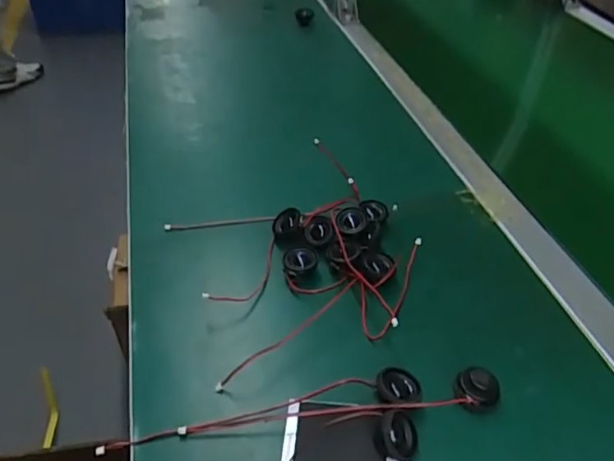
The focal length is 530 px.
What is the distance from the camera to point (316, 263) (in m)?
0.457

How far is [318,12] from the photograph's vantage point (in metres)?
0.904

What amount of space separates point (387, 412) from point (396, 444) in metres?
0.020

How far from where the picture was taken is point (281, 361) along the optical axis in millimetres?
417

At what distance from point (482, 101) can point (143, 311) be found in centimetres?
103.4

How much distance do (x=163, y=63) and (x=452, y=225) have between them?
1.810ft

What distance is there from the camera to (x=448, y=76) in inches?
44.35

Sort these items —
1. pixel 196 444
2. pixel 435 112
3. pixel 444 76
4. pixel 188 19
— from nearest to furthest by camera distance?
1. pixel 196 444
2. pixel 435 112
3. pixel 188 19
4. pixel 444 76

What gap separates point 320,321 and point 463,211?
0.653 ft

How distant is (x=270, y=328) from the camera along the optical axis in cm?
43.3

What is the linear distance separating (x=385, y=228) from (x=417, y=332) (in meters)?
0.109

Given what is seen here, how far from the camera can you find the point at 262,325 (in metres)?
0.438

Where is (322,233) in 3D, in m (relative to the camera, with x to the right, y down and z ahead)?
(0.014, 0.003, 0.488)

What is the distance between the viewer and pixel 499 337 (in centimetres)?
41.9

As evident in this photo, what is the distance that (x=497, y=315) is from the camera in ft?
1.427

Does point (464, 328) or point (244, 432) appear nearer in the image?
point (244, 432)

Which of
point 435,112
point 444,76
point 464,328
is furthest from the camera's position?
point 444,76

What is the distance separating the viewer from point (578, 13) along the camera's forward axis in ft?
3.315

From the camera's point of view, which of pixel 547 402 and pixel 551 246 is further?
pixel 551 246

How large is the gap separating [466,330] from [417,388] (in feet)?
0.266

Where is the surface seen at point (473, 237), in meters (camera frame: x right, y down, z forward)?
(0.157, 0.007, 0.500)

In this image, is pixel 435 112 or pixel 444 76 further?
pixel 444 76

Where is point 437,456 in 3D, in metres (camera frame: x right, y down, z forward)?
(0.084, 0.145, 0.340)
